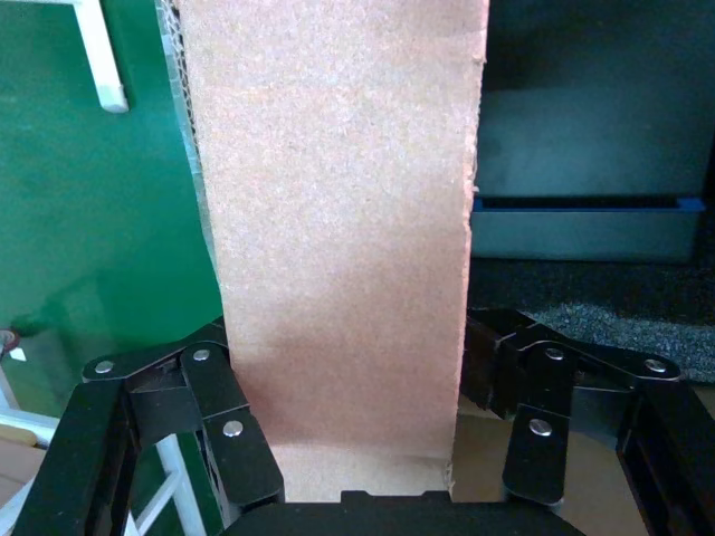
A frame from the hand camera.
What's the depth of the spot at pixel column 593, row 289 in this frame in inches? The spot at pixel column 593, row 289 is at a depth of 13.3 inches.
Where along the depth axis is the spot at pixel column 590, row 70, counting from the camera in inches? The camera is separated from the spot at pixel column 590, row 70 by 13.1 inches.
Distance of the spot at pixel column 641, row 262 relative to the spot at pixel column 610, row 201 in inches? The spot at pixel column 610, row 201 and the spot at pixel column 641, row 262 are 2.0 inches apart.
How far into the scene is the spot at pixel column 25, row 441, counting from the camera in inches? The distance from the camera to the spot at pixel column 25, row 441 is 37.8 inches.
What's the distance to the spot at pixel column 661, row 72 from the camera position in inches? The camera sees the spot at pixel column 661, row 72 at a depth of 12.8 inches.
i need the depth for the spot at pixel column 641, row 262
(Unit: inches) From the viewpoint of this photo, the spot at pixel column 641, row 262 is 14.3 inches away.
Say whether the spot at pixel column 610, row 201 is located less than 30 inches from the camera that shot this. Yes.
